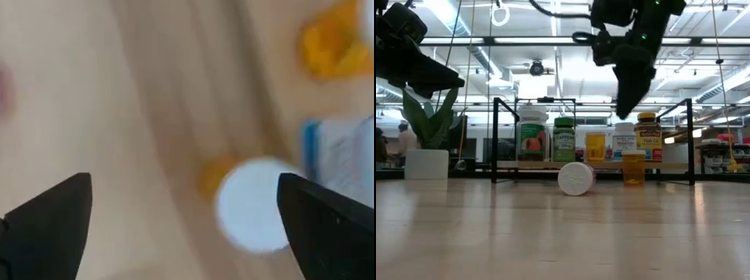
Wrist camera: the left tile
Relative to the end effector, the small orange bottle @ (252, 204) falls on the right.
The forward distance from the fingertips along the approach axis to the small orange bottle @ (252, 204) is 2 inches.
